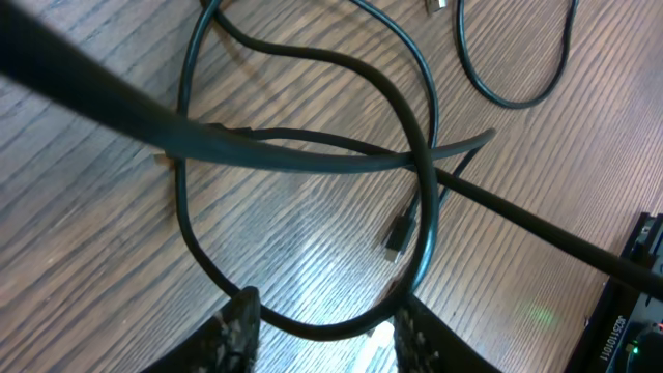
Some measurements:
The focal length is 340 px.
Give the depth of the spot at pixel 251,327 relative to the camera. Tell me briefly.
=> The spot at pixel 251,327 has a depth from the camera of 8.5 cm.
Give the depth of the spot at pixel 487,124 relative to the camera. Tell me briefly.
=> The spot at pixel 487,124 has a depth from the camera of 24.9 cm.
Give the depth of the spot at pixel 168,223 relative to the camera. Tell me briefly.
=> The spot at pixel 168,223 has a depth from the camera of 15.6 cm.
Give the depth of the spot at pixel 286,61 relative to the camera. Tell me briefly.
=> The spot at pixel 286,61 has a depth from the camera of 17.9 cm.
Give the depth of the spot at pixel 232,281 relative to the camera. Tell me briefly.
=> The spot at pixel 232,281 has a depth from the camera of 17.0 cm.
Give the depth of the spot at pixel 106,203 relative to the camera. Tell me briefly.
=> The spot at pixel 106,203 has a depth from the camera of 14.5 cm.
